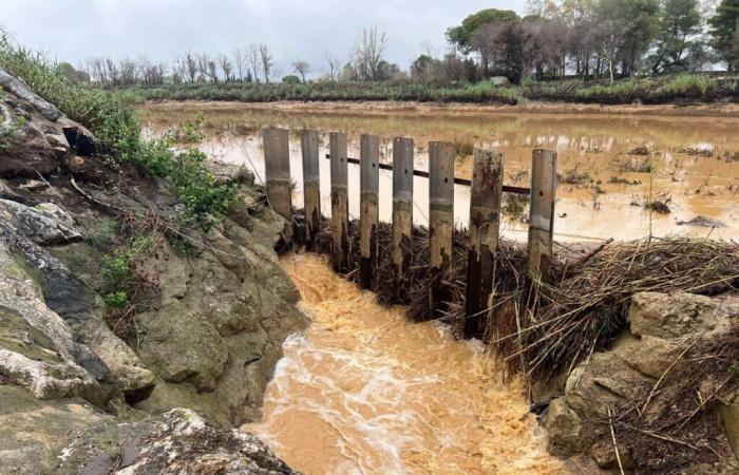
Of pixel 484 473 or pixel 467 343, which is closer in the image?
pixel 484 473

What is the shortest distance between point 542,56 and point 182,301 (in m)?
43.9

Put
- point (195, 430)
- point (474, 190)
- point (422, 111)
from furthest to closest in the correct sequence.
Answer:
point (422, 111) → point (474, 190) → point (195, 430)

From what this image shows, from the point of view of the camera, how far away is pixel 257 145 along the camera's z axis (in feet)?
64.2

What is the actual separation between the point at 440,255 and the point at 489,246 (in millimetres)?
779

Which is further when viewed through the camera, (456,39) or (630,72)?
(456,39)

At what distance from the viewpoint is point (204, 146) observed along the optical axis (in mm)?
19000

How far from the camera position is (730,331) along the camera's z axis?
4098 millimetres

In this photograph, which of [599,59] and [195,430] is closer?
[195,430]

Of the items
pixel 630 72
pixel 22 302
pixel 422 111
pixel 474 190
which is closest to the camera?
pixel 22 302

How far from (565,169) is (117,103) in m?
10.9

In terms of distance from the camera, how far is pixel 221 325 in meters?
5.39

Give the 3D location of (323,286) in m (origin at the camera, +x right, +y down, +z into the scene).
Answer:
(-0.67, 0.72, 7.77)

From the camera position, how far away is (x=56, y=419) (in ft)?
8.10

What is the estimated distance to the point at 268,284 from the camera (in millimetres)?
6844

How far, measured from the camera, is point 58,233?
4594mm

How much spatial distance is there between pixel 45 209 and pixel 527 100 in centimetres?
3399

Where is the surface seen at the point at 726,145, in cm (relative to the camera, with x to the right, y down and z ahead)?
(1213, -314, 1797)

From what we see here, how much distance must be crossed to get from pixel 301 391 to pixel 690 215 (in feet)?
26.8

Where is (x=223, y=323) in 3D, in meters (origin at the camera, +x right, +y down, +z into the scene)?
(-1.49, 0.88, 5.41)

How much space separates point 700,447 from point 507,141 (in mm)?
16475

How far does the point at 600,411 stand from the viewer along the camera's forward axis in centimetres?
443

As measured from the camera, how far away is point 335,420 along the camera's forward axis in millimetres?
5066
